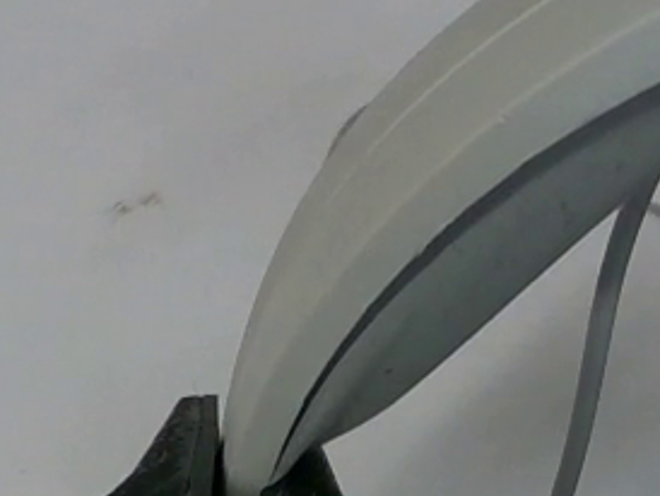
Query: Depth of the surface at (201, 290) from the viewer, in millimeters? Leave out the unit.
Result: 438
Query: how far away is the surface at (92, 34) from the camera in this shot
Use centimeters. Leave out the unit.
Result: 49.9
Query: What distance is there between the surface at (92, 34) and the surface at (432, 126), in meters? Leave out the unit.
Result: 0.434
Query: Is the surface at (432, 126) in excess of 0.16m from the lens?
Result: No.
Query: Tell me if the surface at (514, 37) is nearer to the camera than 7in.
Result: Yes.
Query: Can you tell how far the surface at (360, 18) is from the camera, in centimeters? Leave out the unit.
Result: 50.7
